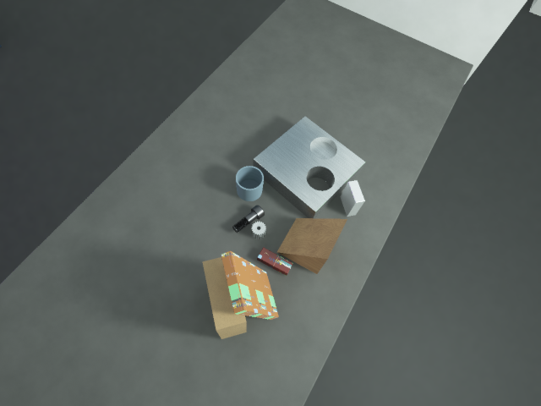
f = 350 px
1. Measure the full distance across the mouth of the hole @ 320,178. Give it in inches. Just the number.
2
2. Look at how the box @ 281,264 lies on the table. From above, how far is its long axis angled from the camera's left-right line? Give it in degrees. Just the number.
28
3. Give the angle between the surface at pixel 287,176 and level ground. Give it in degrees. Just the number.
0
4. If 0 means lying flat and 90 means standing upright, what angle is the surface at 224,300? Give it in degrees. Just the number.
0
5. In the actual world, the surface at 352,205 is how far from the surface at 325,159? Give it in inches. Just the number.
5
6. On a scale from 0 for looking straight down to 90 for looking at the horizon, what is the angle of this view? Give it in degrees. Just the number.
27
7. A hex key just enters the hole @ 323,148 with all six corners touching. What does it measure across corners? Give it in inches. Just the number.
2
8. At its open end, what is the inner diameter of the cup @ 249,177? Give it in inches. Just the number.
2
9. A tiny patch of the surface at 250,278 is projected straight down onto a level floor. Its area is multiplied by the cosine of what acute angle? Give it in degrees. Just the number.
70
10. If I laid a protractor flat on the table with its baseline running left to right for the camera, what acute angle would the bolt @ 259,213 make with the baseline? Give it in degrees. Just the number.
41
